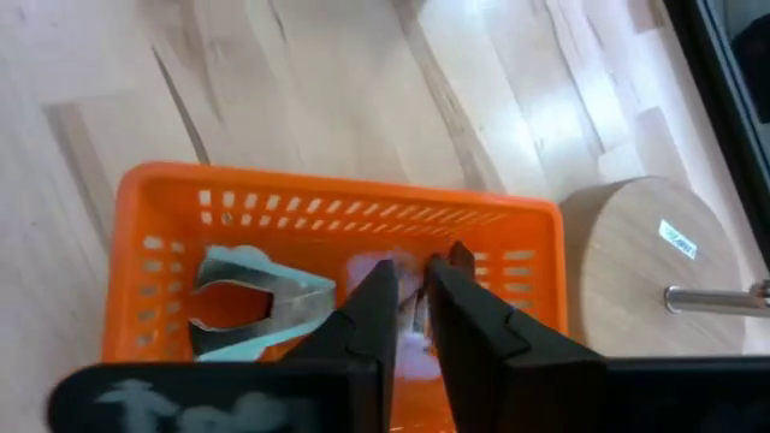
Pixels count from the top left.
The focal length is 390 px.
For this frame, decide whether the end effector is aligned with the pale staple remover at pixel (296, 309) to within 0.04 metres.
No.
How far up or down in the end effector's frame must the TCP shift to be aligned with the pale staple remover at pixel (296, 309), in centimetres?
Down by 3 centimetres.
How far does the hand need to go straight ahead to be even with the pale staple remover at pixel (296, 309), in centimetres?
Roughly 3 centimetres.
